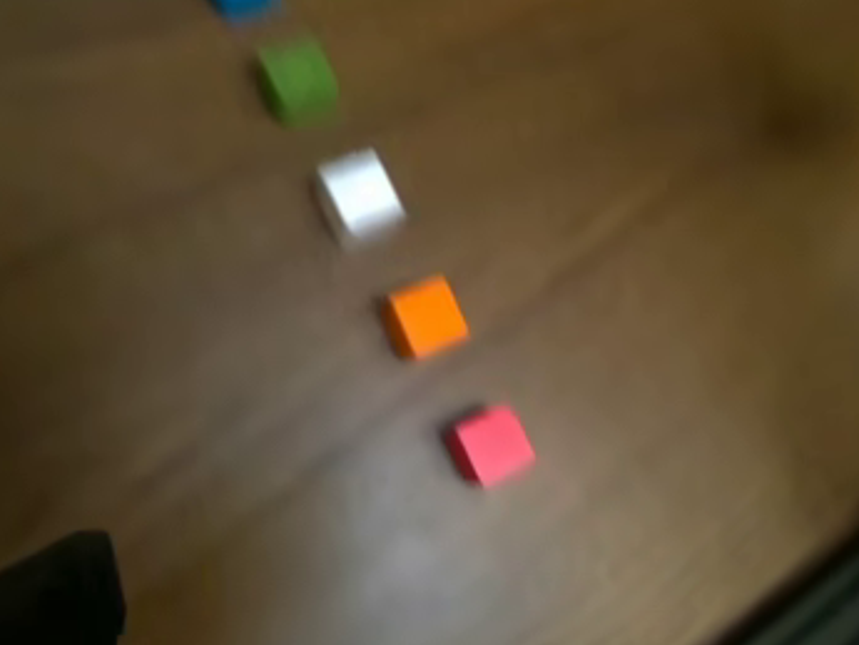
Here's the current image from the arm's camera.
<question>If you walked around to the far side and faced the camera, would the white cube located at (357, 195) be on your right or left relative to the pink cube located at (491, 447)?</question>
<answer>Right</answer>
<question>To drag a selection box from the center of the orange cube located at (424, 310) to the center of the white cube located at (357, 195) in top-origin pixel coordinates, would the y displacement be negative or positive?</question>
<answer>Negative</answer>
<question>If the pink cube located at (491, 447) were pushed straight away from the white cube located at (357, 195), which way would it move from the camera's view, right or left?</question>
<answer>Right</answer>
